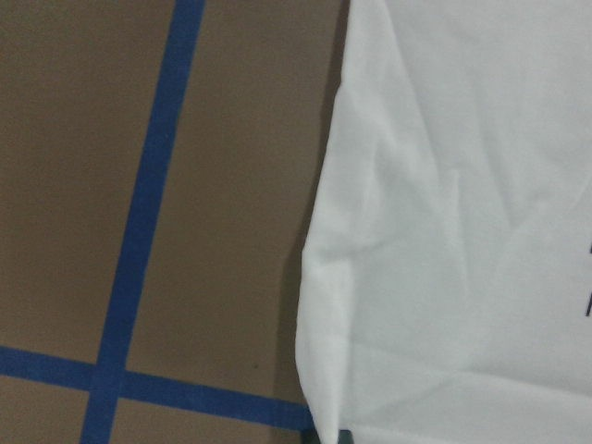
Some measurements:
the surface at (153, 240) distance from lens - 151 mm
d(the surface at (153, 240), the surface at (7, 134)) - 62 mm
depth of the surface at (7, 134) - 148 mm
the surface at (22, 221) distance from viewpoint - 149 mm
